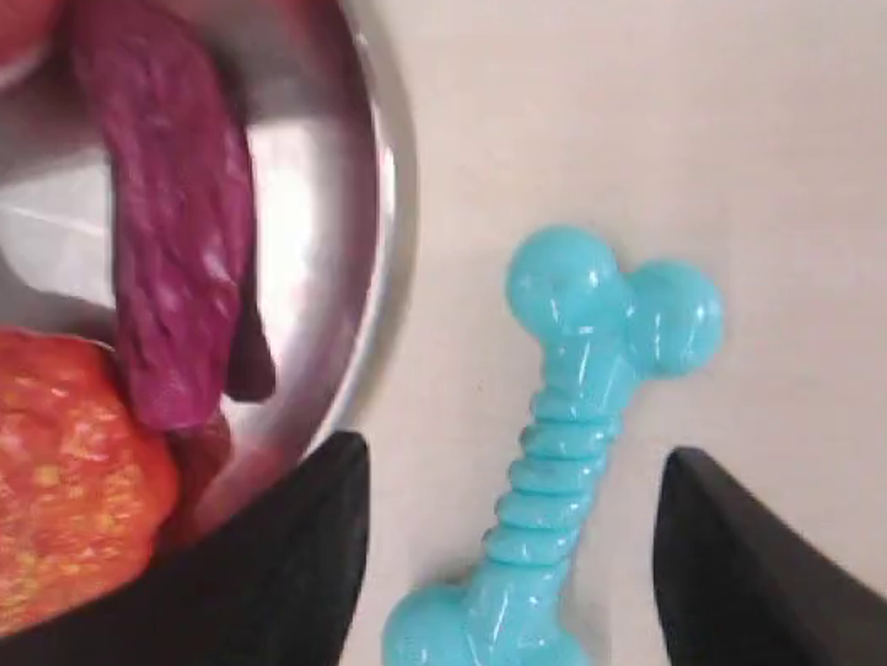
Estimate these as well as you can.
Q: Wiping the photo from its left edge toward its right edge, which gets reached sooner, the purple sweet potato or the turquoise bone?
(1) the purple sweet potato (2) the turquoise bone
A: 1
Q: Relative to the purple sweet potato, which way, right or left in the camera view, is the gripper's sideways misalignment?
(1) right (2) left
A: 1
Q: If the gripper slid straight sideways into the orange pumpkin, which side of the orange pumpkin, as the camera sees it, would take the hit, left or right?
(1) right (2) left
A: 1
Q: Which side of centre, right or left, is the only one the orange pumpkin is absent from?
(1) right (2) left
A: 1
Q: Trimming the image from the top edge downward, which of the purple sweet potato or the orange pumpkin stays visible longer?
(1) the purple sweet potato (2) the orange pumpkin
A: 2
